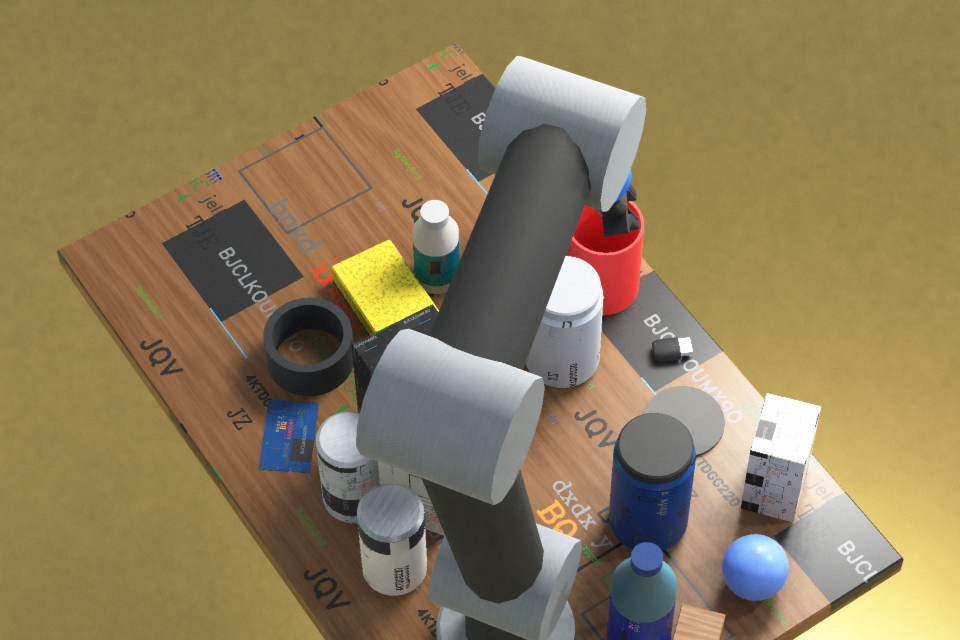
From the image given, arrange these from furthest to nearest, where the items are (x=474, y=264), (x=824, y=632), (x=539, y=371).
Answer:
(x=824, y=632) > (x=539, y=371) > (x=474, y=264)

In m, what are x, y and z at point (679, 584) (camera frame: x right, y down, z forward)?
(0.202, 0.268, 2.498)

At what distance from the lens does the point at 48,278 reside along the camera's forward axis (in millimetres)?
3826

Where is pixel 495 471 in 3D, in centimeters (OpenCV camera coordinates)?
(1.2, 11.4, 185.5)

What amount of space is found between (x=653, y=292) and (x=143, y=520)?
116.8 cm

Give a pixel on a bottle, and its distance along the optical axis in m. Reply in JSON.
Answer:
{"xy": [642, 596], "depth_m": 2.326}

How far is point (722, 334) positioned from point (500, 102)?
1.726 meters

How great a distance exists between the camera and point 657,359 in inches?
103.88

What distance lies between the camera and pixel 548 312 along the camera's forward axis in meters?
2.514

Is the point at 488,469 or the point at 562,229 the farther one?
the point at 562,229

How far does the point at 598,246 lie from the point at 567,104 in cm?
64.5

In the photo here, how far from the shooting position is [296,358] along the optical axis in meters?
2.652

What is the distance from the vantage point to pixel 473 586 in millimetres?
2264

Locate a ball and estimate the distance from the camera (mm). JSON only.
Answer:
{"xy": [755, 567], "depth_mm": 2438}

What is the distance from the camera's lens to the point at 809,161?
12.925 ft

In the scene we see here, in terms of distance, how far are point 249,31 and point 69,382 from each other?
727 millimetres

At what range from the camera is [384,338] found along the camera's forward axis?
8.120ft

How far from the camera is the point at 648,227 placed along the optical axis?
3.871m

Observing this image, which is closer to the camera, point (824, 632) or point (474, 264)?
point (474, 264)
